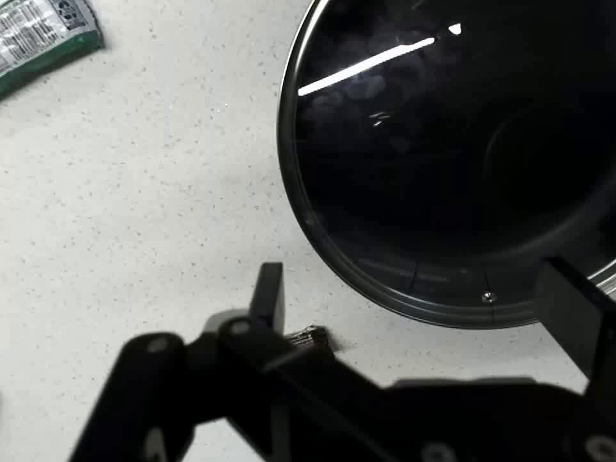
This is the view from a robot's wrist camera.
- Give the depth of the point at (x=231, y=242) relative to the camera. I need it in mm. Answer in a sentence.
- Looking through the camera, the point at (x=231, y=242) is about 387 mm away.
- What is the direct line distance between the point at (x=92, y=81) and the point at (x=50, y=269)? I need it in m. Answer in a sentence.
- The vector from the point at (x=92, y=81) to the point at (x=50, y=269) has a length of 0.166 m.
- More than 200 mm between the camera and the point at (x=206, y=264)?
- Yes.
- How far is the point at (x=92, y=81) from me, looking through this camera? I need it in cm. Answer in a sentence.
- The depth of the point at (x=92, y=81) is 33.8 cm.
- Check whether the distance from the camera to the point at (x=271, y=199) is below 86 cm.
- Yes.
